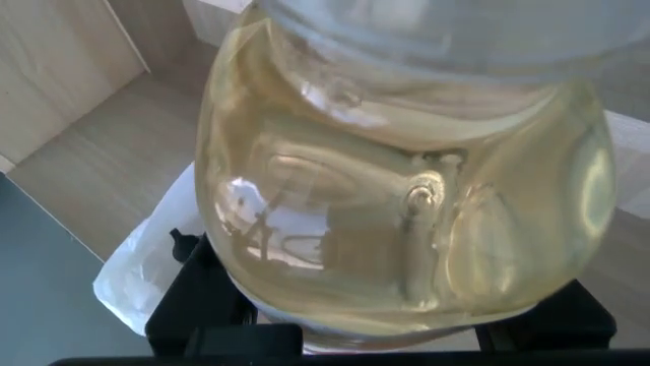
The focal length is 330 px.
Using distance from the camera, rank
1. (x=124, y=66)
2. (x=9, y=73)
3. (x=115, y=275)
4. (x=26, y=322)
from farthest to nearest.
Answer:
(x=26, y=322), (x=124, y=66), (x=9, y=73), (x=115, y=275)

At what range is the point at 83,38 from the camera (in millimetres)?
619

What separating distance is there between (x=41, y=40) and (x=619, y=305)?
3.190ft

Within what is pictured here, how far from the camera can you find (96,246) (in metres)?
0.52

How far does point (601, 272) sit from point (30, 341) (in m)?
1.61

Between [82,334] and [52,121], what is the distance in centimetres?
87.5

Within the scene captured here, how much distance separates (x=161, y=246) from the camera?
422 mm

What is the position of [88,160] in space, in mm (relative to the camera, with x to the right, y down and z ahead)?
(-457, -39, 632)

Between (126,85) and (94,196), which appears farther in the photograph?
(126,85)

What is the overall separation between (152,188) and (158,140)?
11.6 cm

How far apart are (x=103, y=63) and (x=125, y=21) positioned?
0.316ft

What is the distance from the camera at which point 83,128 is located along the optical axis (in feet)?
2.24

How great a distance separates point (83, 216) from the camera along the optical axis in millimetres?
560

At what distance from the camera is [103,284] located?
38.8 cm

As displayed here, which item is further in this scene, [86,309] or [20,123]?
[86,309]

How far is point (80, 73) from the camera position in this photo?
640 mm

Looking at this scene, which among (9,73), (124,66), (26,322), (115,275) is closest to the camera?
(115,275)

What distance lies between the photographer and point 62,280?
49.20 inches

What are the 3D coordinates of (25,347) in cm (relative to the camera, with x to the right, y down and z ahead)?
(-102.8, 57.7, 111.8)

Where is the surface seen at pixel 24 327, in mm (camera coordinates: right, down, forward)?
(-1067, 528, 1156)

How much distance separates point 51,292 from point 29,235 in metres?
0.33

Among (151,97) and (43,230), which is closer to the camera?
(151,97)

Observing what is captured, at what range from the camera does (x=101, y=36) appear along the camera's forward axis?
641mm
